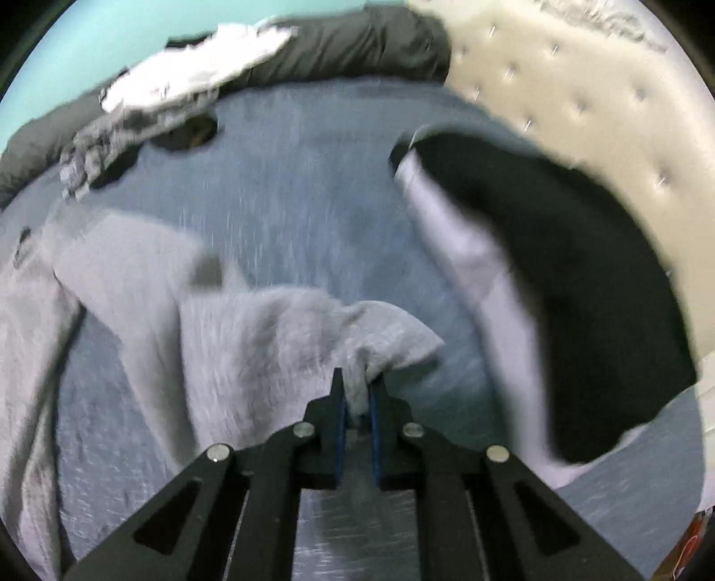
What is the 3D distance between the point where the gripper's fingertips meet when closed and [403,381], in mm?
51

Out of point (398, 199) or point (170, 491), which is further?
point (398, 199)

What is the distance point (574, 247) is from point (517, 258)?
0.133 feet

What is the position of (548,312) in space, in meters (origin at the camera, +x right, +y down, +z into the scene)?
(0.109, 0.003, 0.129)

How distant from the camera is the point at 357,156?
32.6 centimetres

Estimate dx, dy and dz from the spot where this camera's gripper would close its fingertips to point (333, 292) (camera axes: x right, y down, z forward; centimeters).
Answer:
(-1.9, -4.7, 7.7)

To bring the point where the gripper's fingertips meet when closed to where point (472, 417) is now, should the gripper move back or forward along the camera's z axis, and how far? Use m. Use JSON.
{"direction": "forward", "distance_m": 0.027}

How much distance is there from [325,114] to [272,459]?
0.530m

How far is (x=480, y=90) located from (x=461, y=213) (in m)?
0.581

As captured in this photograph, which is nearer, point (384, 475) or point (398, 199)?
point (384, 475)

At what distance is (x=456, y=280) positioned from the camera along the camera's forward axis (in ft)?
0.695

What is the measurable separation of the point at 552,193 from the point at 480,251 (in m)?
0.080

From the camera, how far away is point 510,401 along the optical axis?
0.147 meters

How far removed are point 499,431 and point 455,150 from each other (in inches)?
8.71

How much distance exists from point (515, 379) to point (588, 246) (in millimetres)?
96

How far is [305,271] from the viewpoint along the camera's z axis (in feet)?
0.710

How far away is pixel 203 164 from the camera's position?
31.0cm

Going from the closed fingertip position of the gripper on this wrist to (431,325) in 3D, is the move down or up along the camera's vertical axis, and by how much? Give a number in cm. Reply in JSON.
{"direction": "up", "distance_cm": 2.4}

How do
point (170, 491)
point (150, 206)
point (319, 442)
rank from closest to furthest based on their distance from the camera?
point (170, 491) < point (319, 442) < point (150, 206)

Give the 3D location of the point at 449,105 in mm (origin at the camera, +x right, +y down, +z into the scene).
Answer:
(214, -464, 479)

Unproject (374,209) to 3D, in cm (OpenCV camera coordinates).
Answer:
(1.8, -9.9, 26.6)

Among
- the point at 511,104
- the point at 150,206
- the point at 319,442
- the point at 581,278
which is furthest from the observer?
the point at 511,104

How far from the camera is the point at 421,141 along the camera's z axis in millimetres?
230

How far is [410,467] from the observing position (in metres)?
0.066

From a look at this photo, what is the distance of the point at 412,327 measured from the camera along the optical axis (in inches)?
5.95

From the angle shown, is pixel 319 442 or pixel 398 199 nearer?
pixel 319 442

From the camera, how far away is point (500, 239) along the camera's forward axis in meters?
0.161
